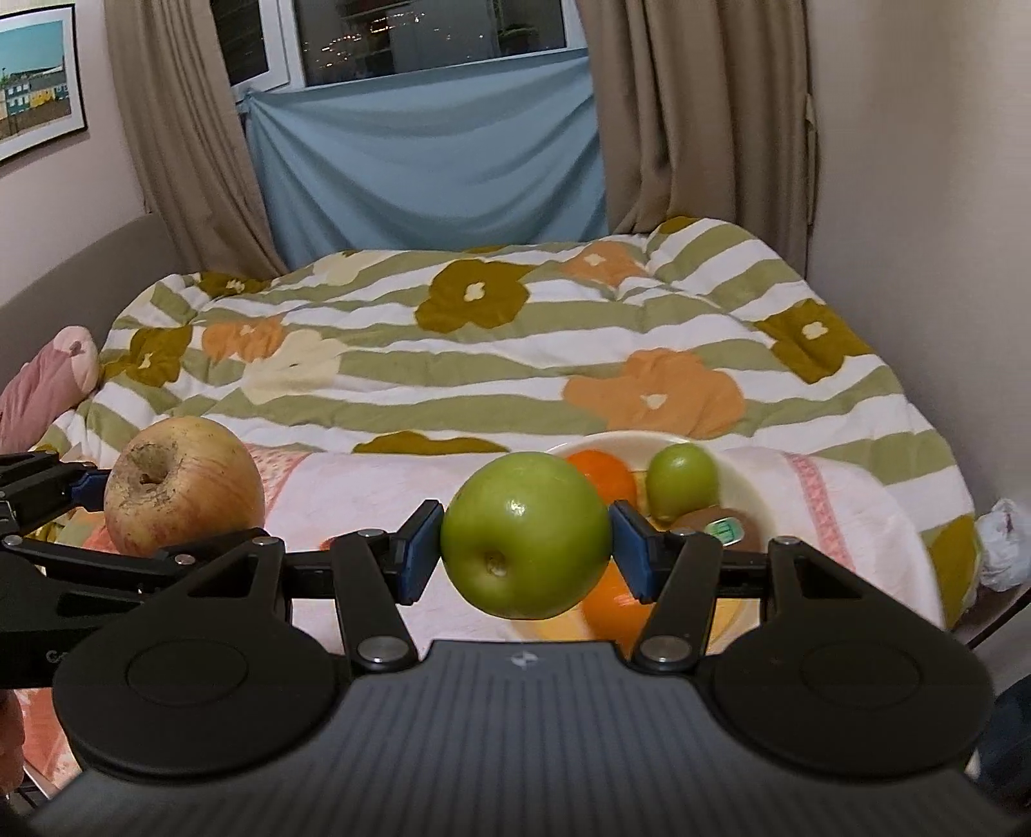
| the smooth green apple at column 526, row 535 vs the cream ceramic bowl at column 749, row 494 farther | The cream ceramic bowl |
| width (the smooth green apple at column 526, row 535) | 0.047 meters |
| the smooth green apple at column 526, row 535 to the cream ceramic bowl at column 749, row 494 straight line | 0.248 meters |
